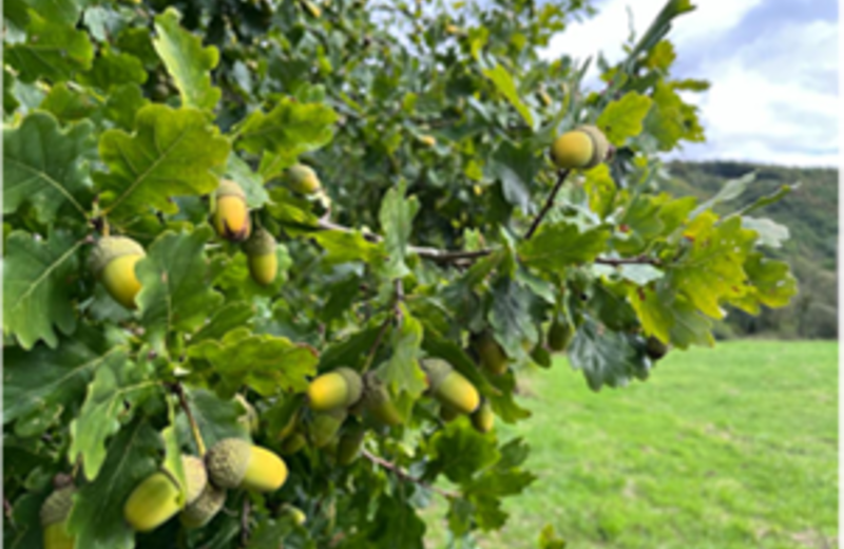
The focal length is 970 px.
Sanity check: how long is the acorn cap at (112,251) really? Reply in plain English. I make the acorn cap at (112,251) about 0.017 m.
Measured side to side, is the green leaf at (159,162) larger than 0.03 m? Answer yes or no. yes
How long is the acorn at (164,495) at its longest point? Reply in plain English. Roughly 0.031 m.
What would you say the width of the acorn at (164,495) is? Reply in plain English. Roughly 0.015 m.
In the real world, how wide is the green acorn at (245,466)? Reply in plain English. I'd say 0.016 m.
